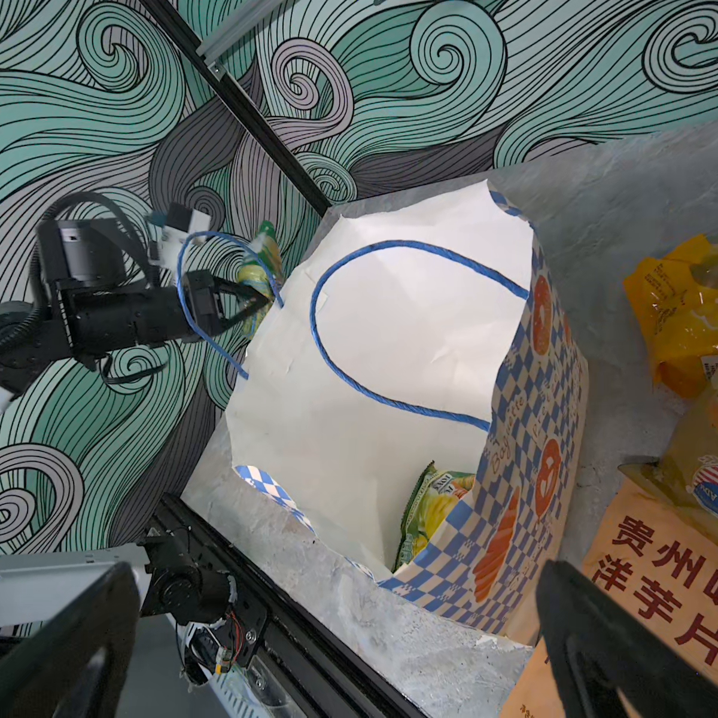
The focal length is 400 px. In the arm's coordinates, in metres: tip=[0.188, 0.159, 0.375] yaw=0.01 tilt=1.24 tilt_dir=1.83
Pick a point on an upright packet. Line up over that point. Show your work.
Upright packet: at (432, 504)
Going straight down, the gripper lands at: (596, 669)
Offset right in the image ~ -0.105 m
Offset up in the image ~ 0.140 m
Image right, in the arm's axes = (cos(yaw), sin(yaw)) = (cos(0.01), sin(0.01)) = (1.000, 0.010)
Image up, in the arm's axes = (-sin(yaw), cos(yaw)) = (-0.010, 1.000)
Move = offset right * image right + offset up * image up = -0.105 * (1.000, 0.010) + 0.140 * (-0.010, 1.000) = (-0.106, 0.139) m
Target = tip + move = (0.188, 0.159) + (-0.106, 0.139) = (0.082, 0.298) m
Distance to move = sqrt((-0.106)**2 + 0.139**2) = 0.175 m
Lined up before the move (within 0.02 m)? 0.175 >= 0.02, so no
